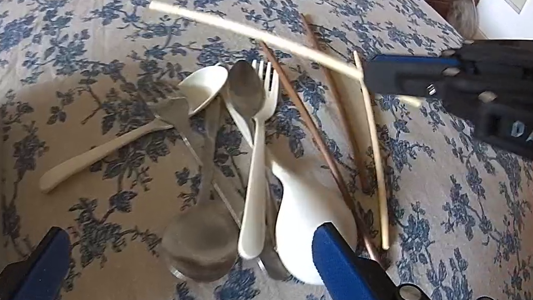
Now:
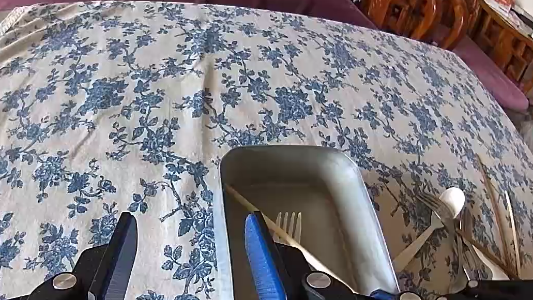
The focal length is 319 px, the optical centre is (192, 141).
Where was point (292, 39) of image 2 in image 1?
out of view
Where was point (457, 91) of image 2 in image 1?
out of view
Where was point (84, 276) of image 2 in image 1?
on the gripper
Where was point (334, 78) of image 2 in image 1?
out of view
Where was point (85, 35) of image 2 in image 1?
out of view
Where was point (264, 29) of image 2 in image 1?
out of view
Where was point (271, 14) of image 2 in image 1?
out of view
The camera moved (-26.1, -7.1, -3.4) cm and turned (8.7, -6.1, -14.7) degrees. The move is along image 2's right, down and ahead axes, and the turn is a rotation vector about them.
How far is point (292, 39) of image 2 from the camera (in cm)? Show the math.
Match in image 1: out of view, so can't triangulate
Depth ≈ 49.8 cm
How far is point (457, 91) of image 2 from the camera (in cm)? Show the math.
Match in image 1: out of view, so can't triangulate
Depth ≈ 46.8 cm
